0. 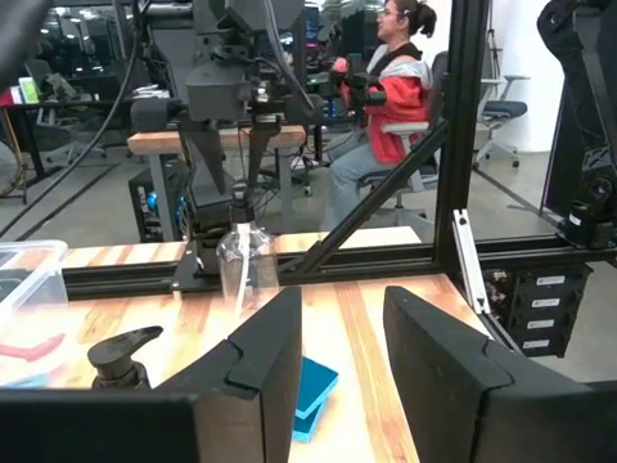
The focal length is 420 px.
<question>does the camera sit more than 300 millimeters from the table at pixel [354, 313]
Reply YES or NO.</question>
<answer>YES.</answer>
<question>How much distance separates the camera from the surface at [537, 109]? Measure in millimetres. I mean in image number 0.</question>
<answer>3583 millimeters.</answer>
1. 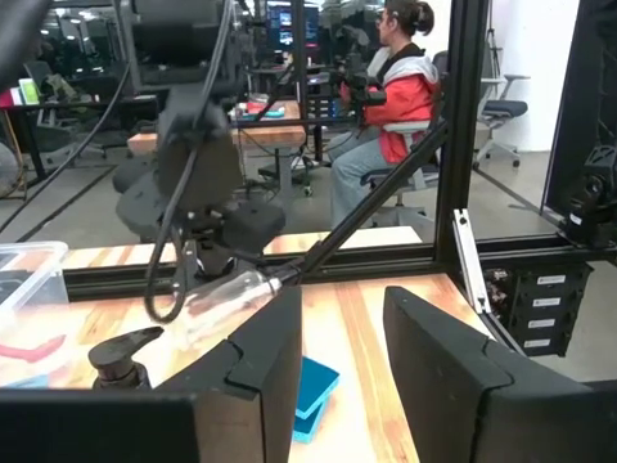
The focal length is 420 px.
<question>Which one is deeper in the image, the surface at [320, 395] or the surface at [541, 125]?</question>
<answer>The surface at [541, 125].</answer>
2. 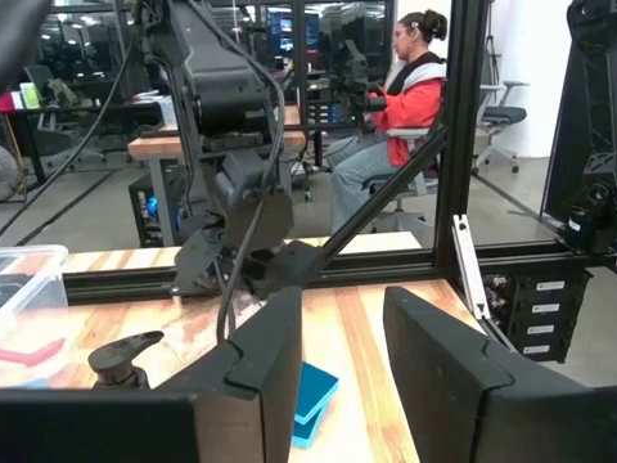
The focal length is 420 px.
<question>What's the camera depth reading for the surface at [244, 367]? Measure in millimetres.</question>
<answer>64 millimeters.</answer>
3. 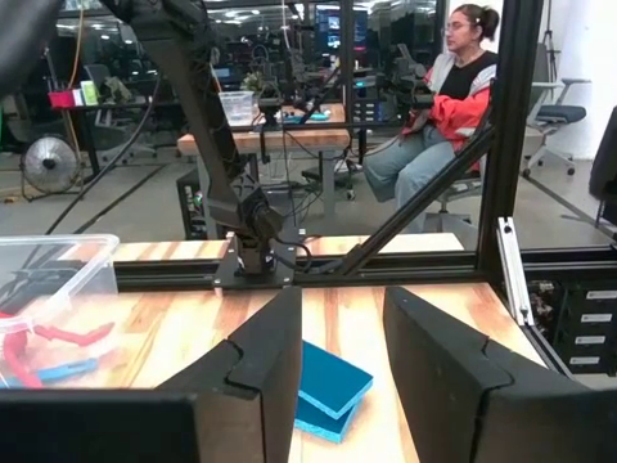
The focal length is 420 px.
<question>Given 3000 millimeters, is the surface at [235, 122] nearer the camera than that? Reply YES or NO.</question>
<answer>YES.</answer>
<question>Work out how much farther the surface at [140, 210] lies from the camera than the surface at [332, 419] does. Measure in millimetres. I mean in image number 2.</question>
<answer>2040 millimeters.</answer>
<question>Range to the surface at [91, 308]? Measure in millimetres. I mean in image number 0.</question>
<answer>618 millimeters.</answer>
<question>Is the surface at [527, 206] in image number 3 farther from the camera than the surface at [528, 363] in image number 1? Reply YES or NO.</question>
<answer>YES.</answer>
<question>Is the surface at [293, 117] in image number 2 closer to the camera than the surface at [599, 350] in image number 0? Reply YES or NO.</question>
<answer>NO.</answer>
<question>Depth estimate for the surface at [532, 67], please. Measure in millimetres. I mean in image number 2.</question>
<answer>3691 millimeters.</answer>
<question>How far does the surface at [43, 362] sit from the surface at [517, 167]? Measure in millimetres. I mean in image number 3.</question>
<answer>609 millimeters.</answer>
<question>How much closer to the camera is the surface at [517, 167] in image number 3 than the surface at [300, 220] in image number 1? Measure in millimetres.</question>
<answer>2240 millimeters.</answer>
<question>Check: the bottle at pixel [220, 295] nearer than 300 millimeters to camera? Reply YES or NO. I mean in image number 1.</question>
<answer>NO.</answer>
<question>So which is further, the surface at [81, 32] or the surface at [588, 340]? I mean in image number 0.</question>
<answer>The surface at [81, 32].</answer>
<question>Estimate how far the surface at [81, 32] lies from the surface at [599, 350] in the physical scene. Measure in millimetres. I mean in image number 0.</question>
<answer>4923 millimeters.</answer>
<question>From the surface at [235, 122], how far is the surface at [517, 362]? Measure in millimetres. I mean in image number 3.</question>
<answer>2091 millimeters.</answer>
